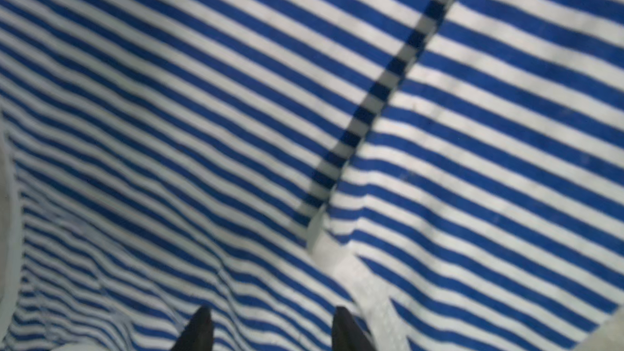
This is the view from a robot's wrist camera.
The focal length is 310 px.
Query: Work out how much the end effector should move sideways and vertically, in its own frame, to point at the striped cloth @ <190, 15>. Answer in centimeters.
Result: left by 3.0 / up by 7.5
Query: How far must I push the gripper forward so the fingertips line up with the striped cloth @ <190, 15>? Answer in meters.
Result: 0.066
